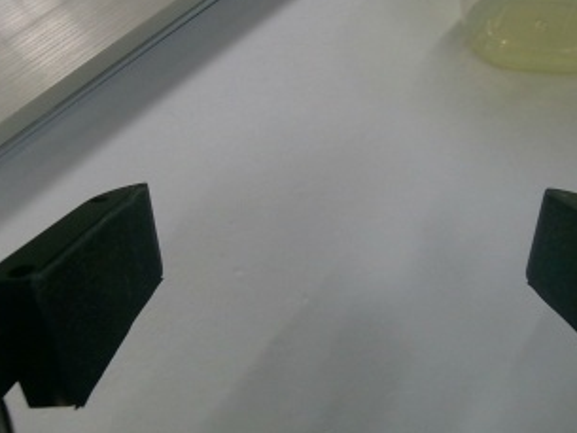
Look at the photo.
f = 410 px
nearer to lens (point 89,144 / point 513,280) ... point 513,280
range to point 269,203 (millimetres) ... 172
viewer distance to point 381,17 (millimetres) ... 221
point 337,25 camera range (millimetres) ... 224
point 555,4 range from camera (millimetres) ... 203
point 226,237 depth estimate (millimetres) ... 167
